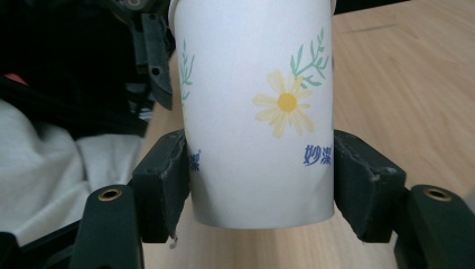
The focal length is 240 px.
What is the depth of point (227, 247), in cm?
20.8
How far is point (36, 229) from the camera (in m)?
0.22
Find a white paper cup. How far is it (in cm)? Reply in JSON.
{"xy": [254, 44], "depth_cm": 7.1}
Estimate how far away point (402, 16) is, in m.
0.40
